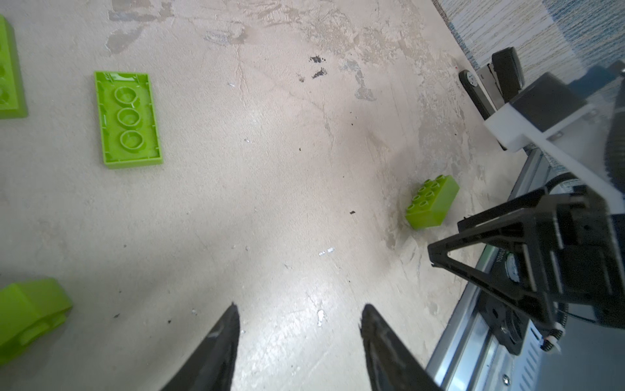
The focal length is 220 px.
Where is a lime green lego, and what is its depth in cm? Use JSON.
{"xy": [131, 148], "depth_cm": 14.6}
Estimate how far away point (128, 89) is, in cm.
15.6
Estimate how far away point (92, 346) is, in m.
0.12
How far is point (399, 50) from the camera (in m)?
0.34
